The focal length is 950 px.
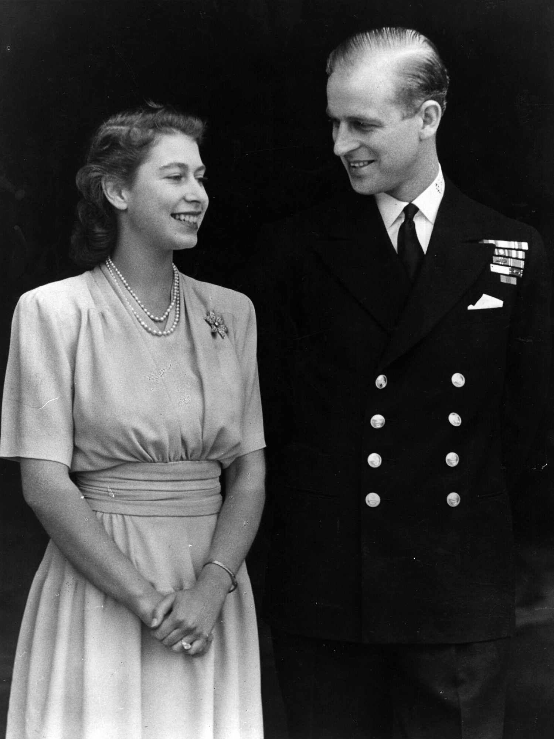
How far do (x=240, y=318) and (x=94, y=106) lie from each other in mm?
773

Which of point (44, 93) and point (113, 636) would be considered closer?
point (113, 636)

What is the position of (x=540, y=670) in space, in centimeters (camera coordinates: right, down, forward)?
(82, 93, 295)

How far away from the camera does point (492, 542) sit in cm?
273

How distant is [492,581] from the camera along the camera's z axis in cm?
273

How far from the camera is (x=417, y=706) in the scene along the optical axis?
267cm

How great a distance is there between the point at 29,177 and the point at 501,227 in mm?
1424

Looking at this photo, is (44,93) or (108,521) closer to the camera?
(108,521)

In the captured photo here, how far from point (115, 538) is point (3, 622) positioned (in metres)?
0.67

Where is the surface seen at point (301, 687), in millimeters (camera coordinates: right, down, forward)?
(70, 916, 2742)

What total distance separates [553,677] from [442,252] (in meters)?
1.37

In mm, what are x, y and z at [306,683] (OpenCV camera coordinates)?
(84, 903, 2736)

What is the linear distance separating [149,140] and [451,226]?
88 centimetres

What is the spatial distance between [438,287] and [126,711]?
55.3 inches

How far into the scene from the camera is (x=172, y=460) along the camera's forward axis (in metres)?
2.47

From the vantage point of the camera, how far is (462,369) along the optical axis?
8.75ft

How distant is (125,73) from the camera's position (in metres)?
2.84

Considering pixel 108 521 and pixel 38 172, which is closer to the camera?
pixel 108 521

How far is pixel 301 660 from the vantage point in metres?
2.74

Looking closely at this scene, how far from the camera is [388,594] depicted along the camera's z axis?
2.67 metres

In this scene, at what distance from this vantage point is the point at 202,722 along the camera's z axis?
2.50 meters
